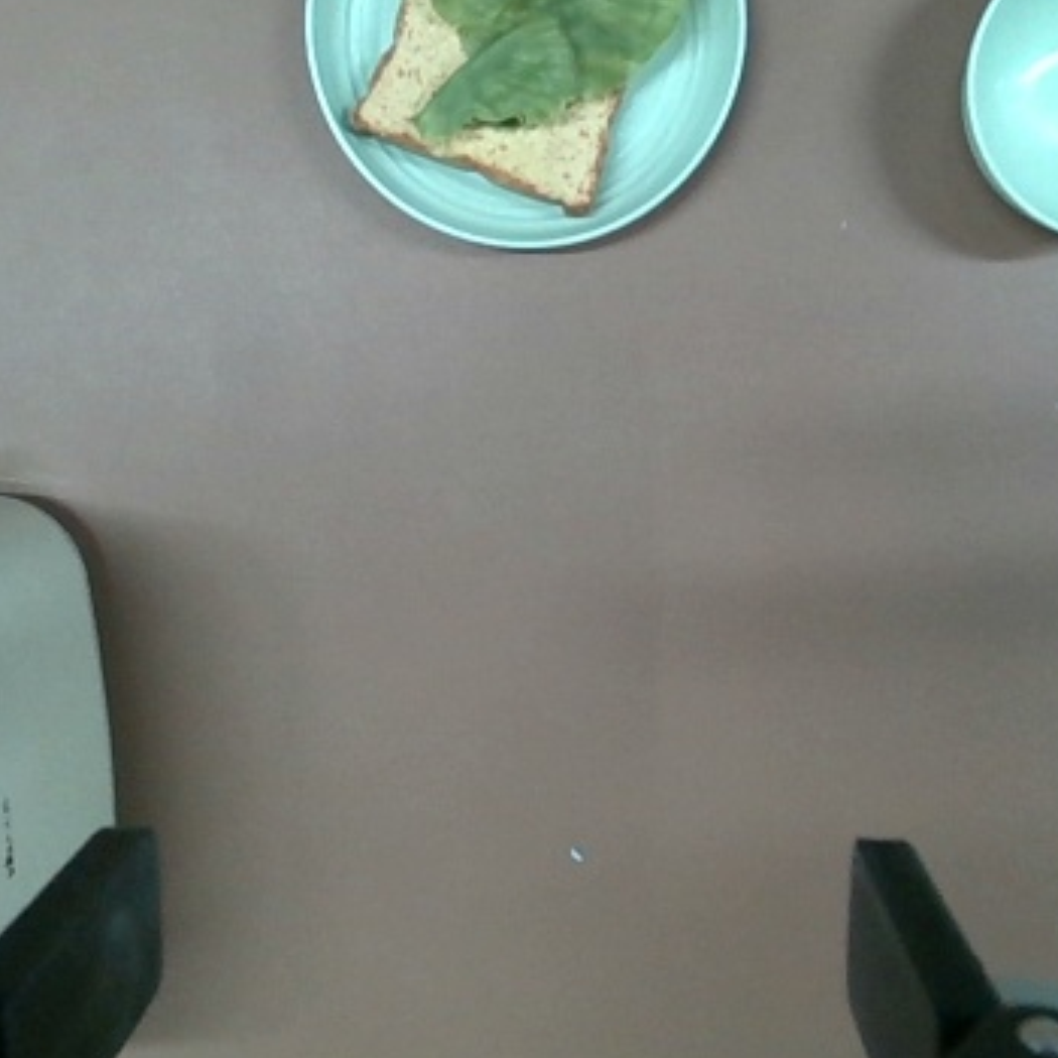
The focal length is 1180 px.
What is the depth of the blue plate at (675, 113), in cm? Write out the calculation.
Physical size ≈ 19.9 cm
Edge pixels: (306, 24), (745, 24)
Apparent size = 745 − 306 = 439 px
Distance = focal length × physical size ÷ apparent size = 1180 × 19.9 ÷ 439 = 53.5 cm
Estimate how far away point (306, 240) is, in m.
0.56
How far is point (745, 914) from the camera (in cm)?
58.9
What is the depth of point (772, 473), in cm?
56.8
